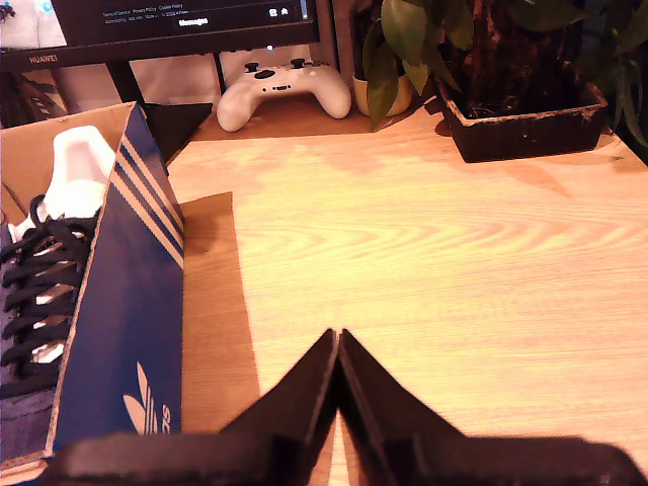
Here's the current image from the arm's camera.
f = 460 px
[request] the depth at the spot at (578, 167), in centimeters? Tell me briefly.
[reply] Depth: 37.4 cm.
[request] How far from the camera would you say the laced shoe at (41, 285) is, in centimeters? Tell me briefly.
[reply] Close to 25.7 cm.
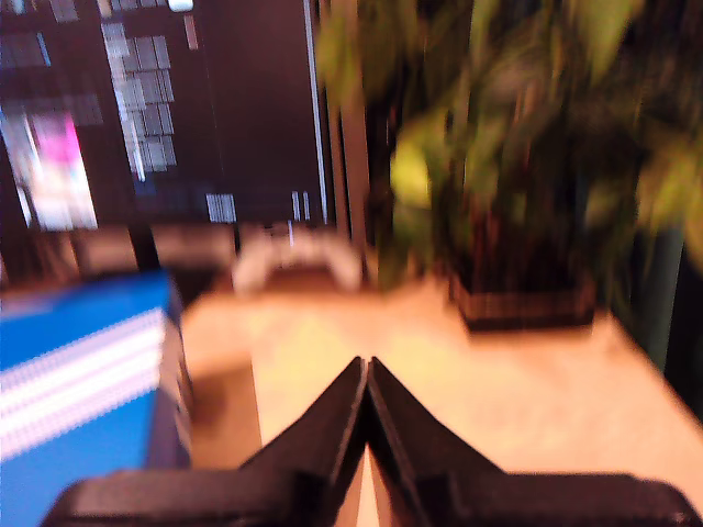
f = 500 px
[request] the depth at the shoebox at (84, 385), in centimeters? Tell me briefly.
[reply] Depth: 28.3 cm.
[request] How far from the camera would you say the spot at (412, 298) is, in centimeters? Tell me briefly.
[reply] Close to 56.2 cm.
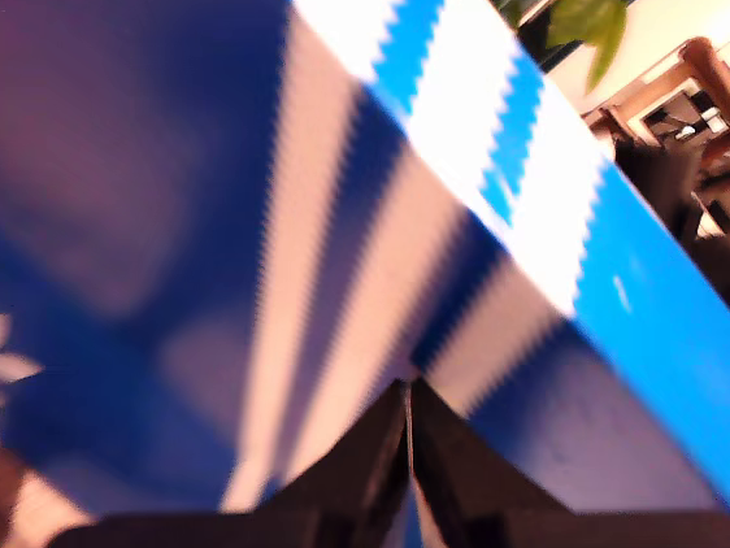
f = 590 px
[request] the depth at the spot at (543, 498), in centimeters? Tell me briefly.
[reply] Depth: 8.0 cm.
[request] How far from the camera would you say the spot at (161, 531) is, in centimeters? Tell me briefly.
[reply] Close to 5.8 cm.
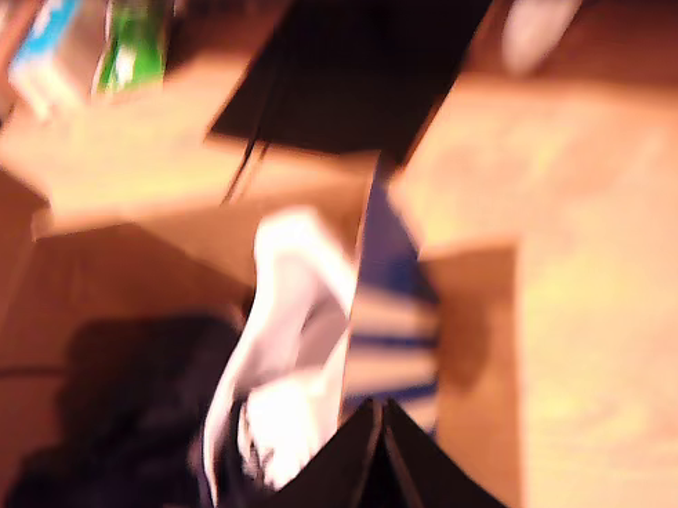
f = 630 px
[request] the depth at the spot at (405, 271), in centimeters? Tell me briefly.
[reply] Depth: 30.4 cm.
[request] How far from the camera would you say the spot at (339, 155) is, in centimeters? Tell me briefly.
[reply] Close to 45.9 cm.
